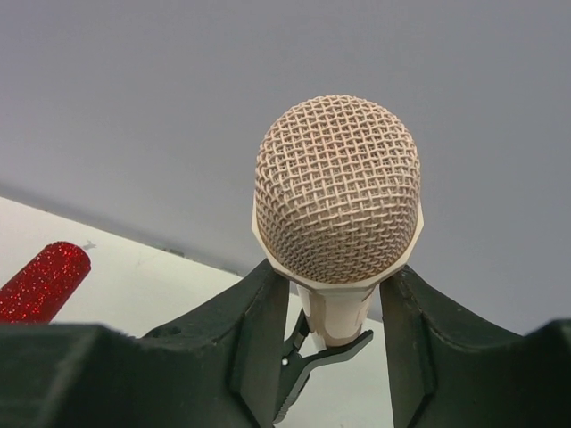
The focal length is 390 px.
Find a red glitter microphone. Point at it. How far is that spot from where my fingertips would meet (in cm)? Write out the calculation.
Where the fingertips would meet: pixel (334, 261), depth ≈ 14.9 cm
Red glitter microphone: pixel (31, 287), depth ≈ 27.1 cm
Ahead = object depth - fingertip depth = 27.1 - 14.9 = 12.2 cm
Right of the fingertips ≈ -21.7 cm
Down from the fingertips ≈ 3.4 cm
Total distance = √(ahead² + right² + down²) = √(12.2² + (-21.7)² + 3.4²) = 25.1 cm
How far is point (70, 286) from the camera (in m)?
0.298
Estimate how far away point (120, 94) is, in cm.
41.5
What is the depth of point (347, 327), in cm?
14.8
